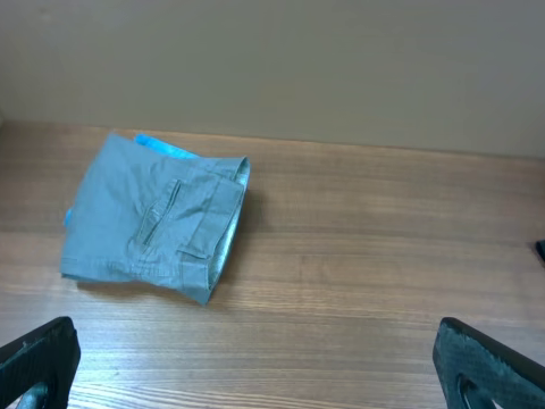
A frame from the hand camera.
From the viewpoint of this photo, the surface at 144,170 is 58.7 centimetres away.
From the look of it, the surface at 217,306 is 56.2 centimetres from the camera.
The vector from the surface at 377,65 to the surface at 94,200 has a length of 51.8 centimetres.
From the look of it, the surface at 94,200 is 54.4 centimetres from the camera.
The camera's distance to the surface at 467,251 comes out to 66.1 centimetres.
